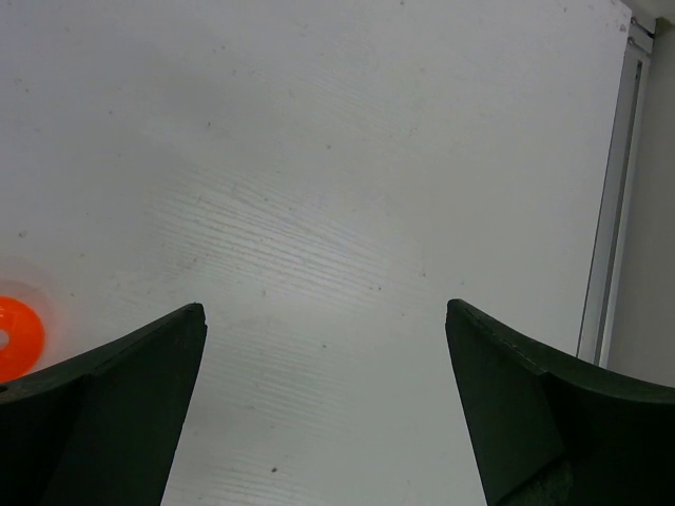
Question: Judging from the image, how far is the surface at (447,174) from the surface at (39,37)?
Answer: ~29.9 centimetres

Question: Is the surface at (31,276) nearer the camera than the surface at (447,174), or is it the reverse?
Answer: The surface at (31,276) is the nearer one.

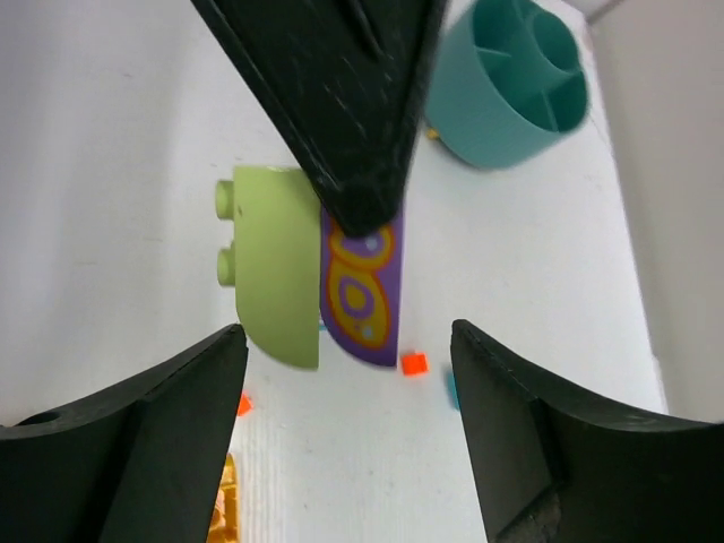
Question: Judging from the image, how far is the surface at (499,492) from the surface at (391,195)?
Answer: ~6.9 centimetres

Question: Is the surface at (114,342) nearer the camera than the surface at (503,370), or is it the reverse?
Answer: The surface at (503,370) is the nearer one.

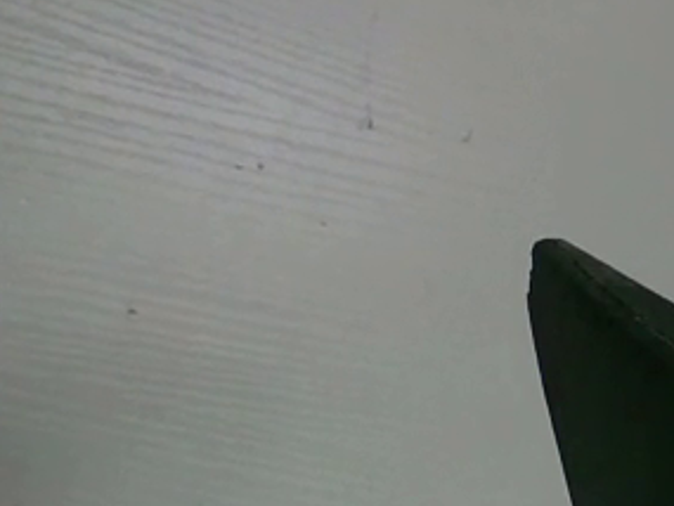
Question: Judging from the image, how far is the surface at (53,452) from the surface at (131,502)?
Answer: ~2.8 centimetres

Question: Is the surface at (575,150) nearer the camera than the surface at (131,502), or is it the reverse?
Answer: The surface at (131,502) is the nearer one.

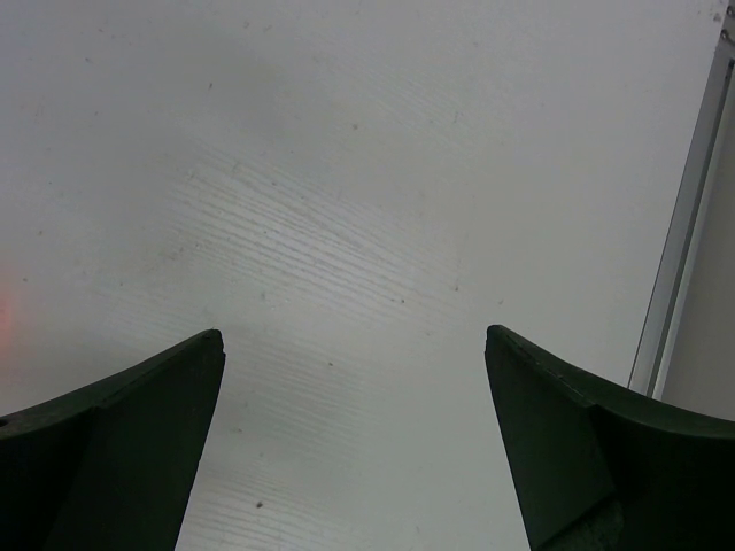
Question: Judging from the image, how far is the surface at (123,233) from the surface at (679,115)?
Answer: ~45.6 centimetres

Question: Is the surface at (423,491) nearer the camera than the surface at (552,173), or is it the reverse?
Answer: The surface at (423,491) is the nearer one.

